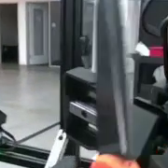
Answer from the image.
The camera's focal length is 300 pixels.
Can you tell me whether the spot at (18, 1) or the spot at (115, 90) is closer to the camera?
Answer:
the spot at (115, 90)
Where along the depth axis is the blade at pixel (109, 86), counting from the camera in centimetres?
Answer:
approx. 8.1 cm
depth of the spot at (45, 36)
Answer in centimetres.
Answer:
approx. 564.2 cm
Tell me which of the spot at (65, 33) and the spot at (144, 105) sits nearer to the lens.
Answer:
the spot at (144, 105)
Depth estimate for the spot at (55, 125), please. Answer in centimetres.
Answer:
approx. 337.1 cm
From where this photo was taken, how far away is the spot at (72, 65) in centimetres?
Answer:
approx. 59.7 cm
